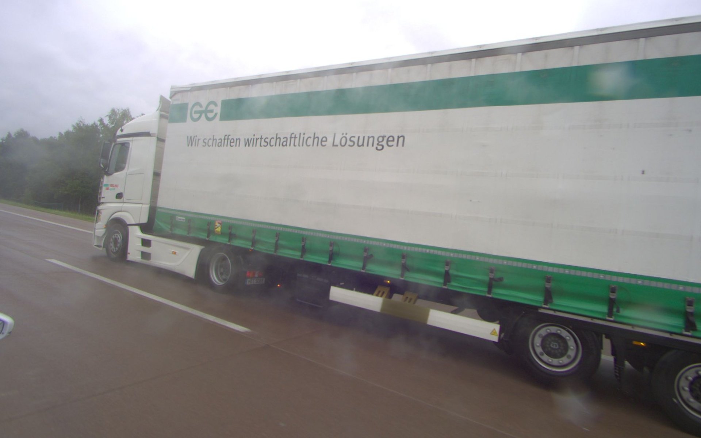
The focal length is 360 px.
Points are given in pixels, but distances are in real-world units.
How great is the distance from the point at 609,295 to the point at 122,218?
9.61 meters

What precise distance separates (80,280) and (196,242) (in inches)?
78.7

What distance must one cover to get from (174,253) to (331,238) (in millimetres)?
3648

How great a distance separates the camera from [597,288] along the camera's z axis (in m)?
3.92

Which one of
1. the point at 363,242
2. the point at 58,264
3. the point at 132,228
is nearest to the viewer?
the point at 363,242

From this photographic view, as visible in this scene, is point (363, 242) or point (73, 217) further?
point (73, 217)

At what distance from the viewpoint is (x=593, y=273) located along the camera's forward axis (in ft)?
12.9

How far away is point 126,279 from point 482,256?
6.52m

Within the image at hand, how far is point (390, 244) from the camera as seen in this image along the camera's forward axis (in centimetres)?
525

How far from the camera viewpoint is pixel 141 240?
7.98 meters

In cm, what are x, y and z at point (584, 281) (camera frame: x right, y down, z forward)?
(254, 56, 393)

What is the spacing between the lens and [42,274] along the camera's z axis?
646 centimetres

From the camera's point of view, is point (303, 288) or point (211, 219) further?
point (211, 219)

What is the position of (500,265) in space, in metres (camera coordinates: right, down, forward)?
(1.82, 0.43, 4.40)

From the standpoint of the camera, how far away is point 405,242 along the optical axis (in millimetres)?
5223

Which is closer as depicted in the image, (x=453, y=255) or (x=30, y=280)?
(x=453, y=255)

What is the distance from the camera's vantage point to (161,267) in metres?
7.67

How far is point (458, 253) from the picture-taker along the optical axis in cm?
483

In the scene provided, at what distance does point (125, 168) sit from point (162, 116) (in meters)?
1.48

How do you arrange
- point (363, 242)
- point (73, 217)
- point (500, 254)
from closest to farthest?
point (500, 254) < point (363, 242) < point (73, 217)

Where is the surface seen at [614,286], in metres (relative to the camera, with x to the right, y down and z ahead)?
(2.76, 0.58, 3.79)

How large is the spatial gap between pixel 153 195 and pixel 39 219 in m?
14.4

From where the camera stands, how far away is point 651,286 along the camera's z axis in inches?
142
